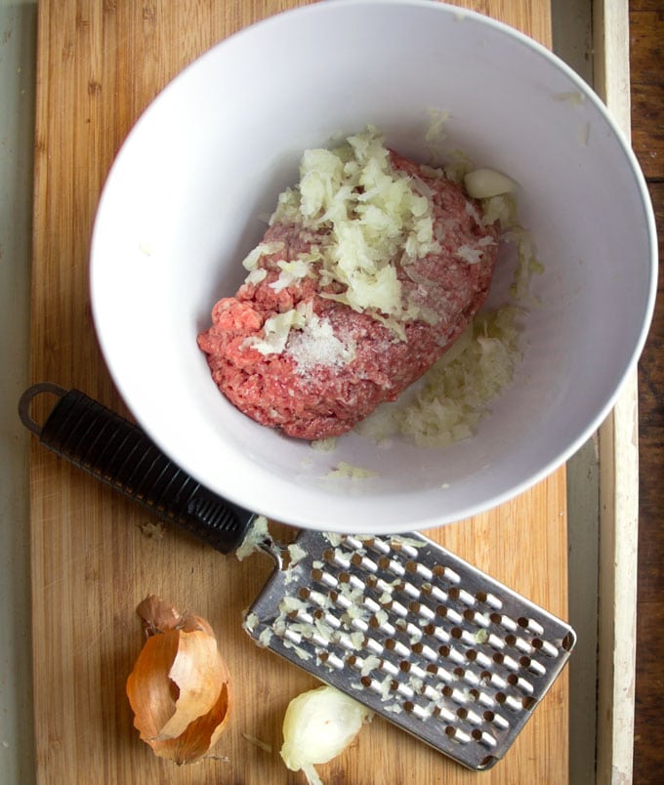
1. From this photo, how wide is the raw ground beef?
About 8.5 centimeters
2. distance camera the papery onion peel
About 49.8 centimeters
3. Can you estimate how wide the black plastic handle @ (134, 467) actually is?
About 2.4 centimeters
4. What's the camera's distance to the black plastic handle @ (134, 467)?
About 49.4 centimeters
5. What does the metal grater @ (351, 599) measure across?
About 6.9 centimeters
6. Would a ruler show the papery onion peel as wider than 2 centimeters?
Yes
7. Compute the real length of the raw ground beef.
About 13.1 centimeters
